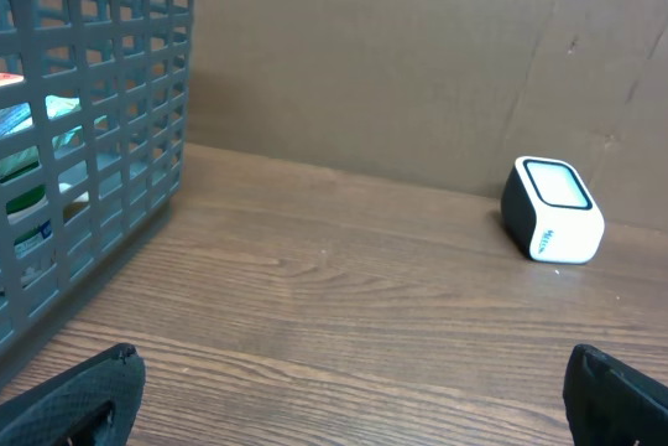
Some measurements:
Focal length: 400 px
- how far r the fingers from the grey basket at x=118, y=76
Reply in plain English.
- Straight-line range from the fingertips to the grey basket: 10.2 in.
